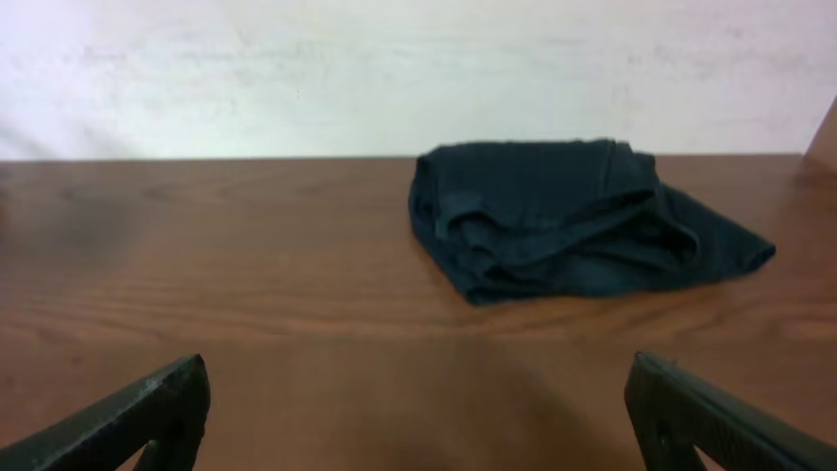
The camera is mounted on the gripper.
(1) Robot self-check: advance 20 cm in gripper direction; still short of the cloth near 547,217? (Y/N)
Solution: Y
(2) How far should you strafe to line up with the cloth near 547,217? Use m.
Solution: right 0.122
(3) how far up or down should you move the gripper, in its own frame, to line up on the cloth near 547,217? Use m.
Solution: down 0.080
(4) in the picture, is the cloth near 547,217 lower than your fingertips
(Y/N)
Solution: N
